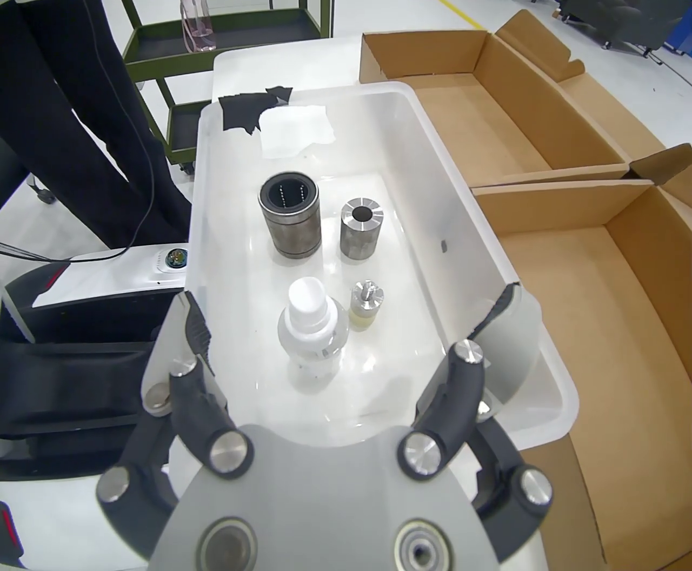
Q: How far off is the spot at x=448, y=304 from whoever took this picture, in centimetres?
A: Approximately 22.2 centimetres
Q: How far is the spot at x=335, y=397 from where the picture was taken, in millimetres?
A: Approximately 211 millimetres
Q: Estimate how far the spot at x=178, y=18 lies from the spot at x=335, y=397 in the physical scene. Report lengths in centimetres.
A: Approximately 294.8 centimetres
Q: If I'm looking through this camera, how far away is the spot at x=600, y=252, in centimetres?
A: Approximately 26.2 centimetres
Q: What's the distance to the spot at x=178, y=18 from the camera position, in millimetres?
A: Approximately 1857 millimetres
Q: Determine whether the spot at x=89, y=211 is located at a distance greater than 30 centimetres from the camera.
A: Yes
